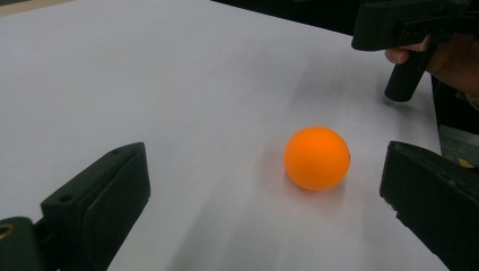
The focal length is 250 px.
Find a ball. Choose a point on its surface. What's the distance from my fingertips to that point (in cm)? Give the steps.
Where the fingertips would meet: at (261, 149), depth ~ 11.2 cm
Ball: at (315, 157), depth ~ 13.9 cm
Forward = object depth - fingertip depth = 13.9 - 11.2 = 2.7 cm
Right of the fingertips ~ 3.3 cm
Down from the fingertips ~ 0.6 cm
Straight-line distance = sqrt(forward**2 + right**2 + down**2) = sqrt(2.7**2 + 3.3**2 + 0.6**2) = 4.3 cm
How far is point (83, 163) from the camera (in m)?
0.16
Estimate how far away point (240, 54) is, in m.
0.29
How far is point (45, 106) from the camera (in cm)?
19.3
